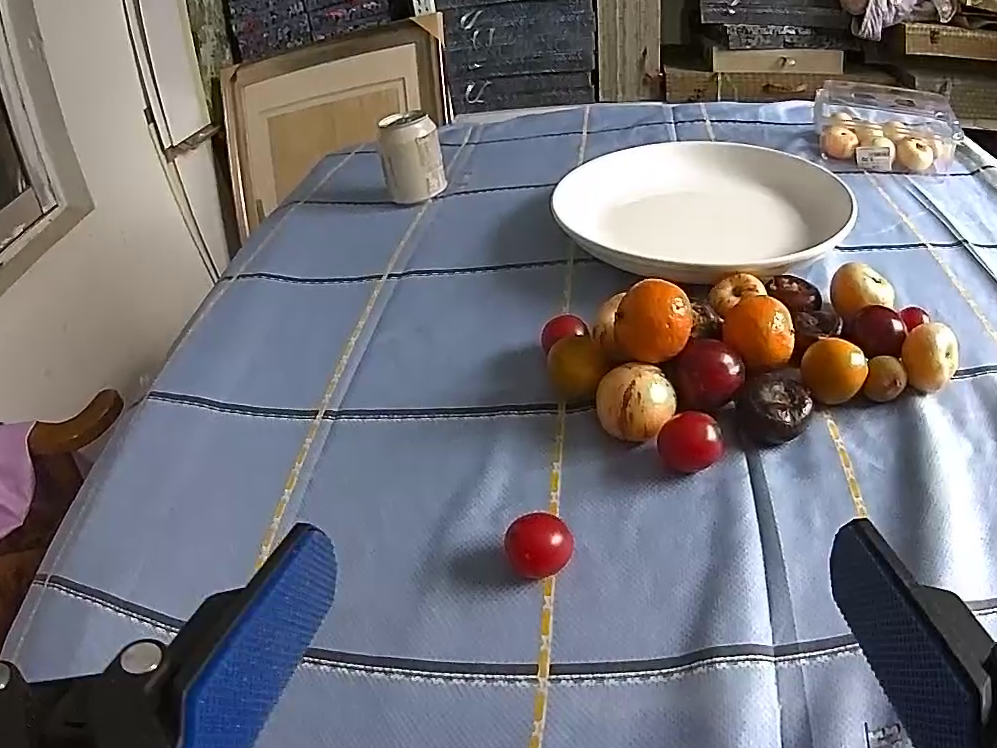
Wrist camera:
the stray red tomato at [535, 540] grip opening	1.2 in
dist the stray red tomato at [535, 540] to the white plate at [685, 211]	14.3 in
